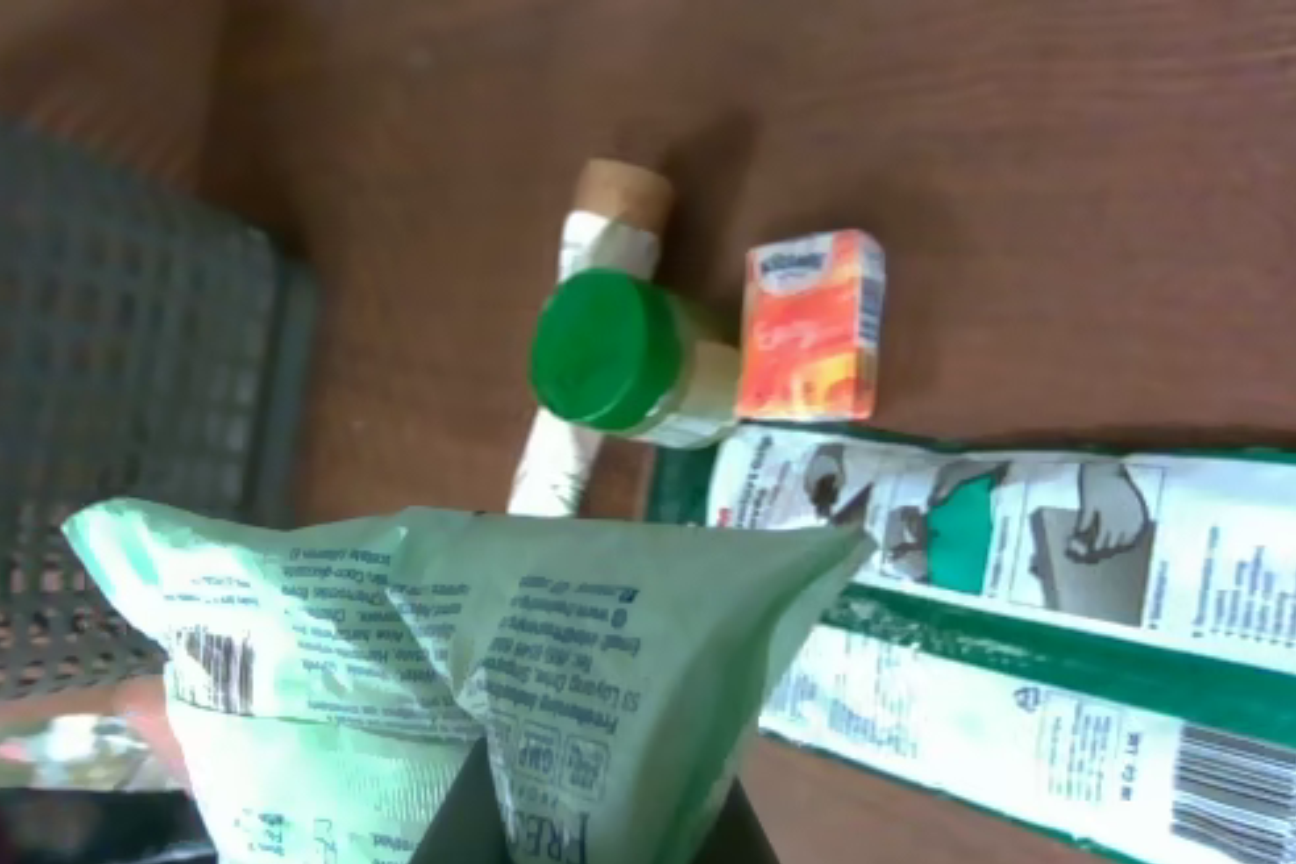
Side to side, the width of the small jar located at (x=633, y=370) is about 8.7 centimeters.
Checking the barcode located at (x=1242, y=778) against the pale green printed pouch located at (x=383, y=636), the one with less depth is the pale green printed pouch.
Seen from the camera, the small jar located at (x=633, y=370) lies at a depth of 33.8 centimeters.
